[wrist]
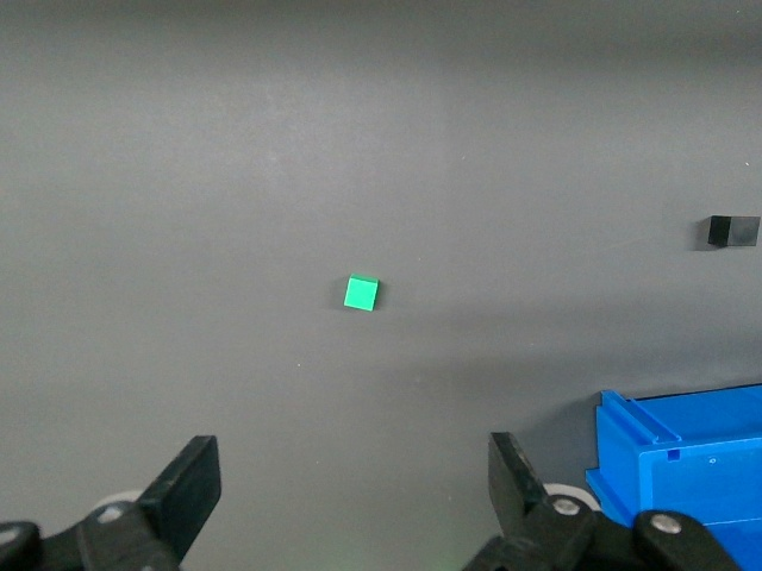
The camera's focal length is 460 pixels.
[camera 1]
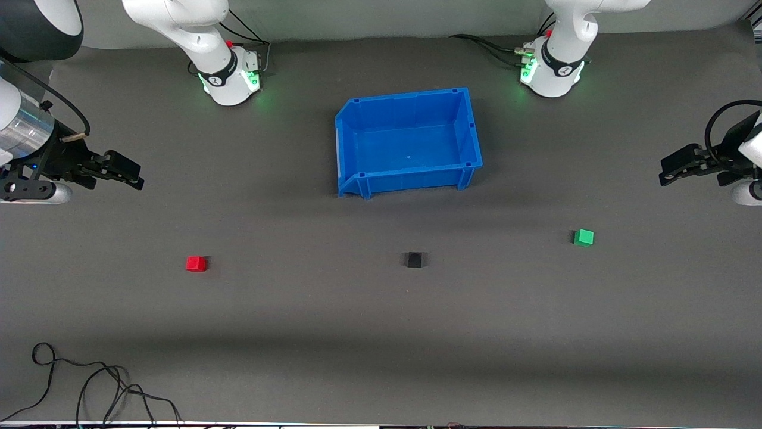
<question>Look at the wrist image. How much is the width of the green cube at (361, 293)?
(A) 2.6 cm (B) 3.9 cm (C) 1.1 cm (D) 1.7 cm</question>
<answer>(B) 3.9 cm</answer>
